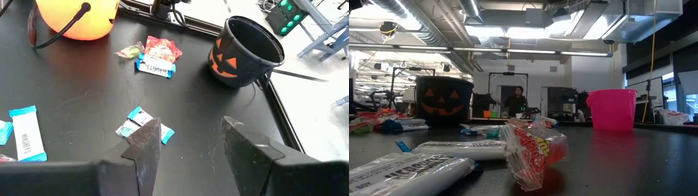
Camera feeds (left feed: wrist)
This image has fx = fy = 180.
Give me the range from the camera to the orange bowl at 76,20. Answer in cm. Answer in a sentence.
The range from the camera to the orange bowl at 76,20 is 32.3 cm.

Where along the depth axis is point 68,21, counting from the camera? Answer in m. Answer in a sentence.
From the viewpoint of this photo, point 68,21 is 0.339 m away.

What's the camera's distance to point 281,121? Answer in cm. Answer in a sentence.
The z-distance from the camera to point 281,121 is 51.3 cm.

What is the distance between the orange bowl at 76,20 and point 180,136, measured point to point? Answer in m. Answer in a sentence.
Measured in 3D, the distance from the orange bowl at 76,20 to point 180,136 is 0.300 m.

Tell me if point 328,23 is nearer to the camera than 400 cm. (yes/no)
yes

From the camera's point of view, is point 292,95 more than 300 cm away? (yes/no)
no

